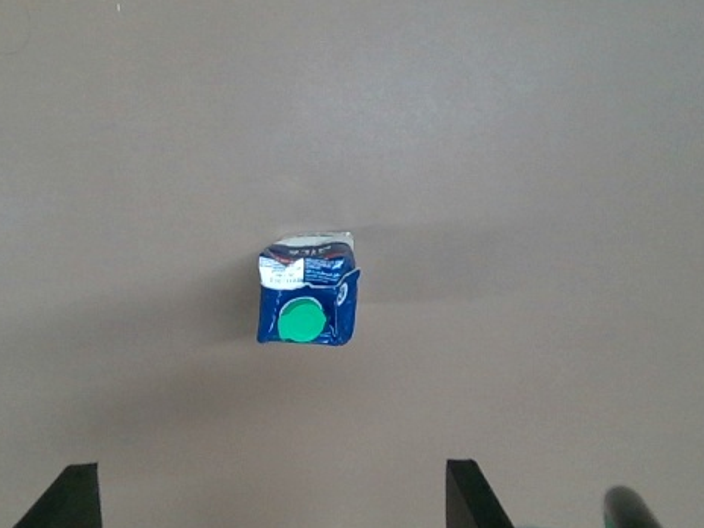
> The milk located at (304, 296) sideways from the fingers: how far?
0.8 centimeters to the right
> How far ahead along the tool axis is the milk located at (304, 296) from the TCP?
26.2 centimeters
